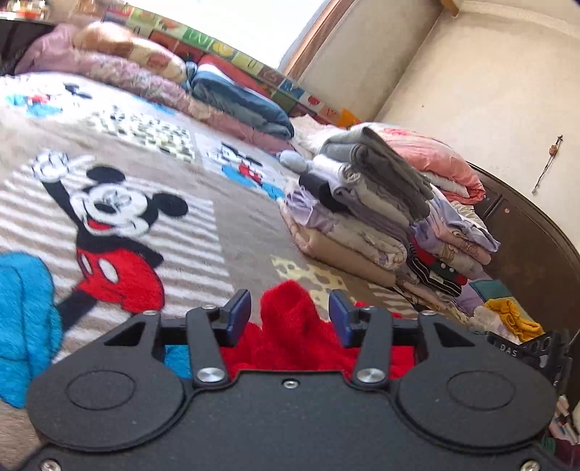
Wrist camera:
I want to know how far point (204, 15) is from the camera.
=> About 1.154 m.
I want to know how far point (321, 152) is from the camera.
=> About 0.543 m.
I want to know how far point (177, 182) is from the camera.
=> About 0.416 m.
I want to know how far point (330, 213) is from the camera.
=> About 0.460 m.
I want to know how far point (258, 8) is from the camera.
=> About 1.266 m.
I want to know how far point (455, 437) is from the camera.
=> About 0.033 m.
